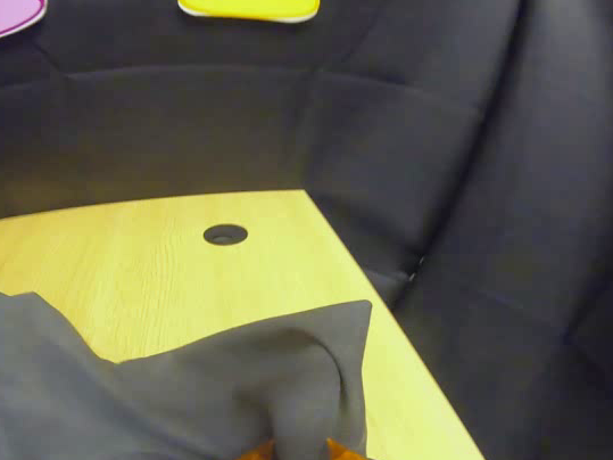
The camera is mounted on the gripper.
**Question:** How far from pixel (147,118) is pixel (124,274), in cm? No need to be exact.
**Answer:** 24

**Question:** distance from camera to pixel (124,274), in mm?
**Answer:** 345

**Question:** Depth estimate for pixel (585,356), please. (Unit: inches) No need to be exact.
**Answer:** 16

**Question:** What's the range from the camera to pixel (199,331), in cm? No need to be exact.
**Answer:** 28

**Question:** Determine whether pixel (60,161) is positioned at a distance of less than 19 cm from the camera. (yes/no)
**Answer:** No.

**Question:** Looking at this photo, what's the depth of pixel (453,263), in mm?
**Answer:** 581

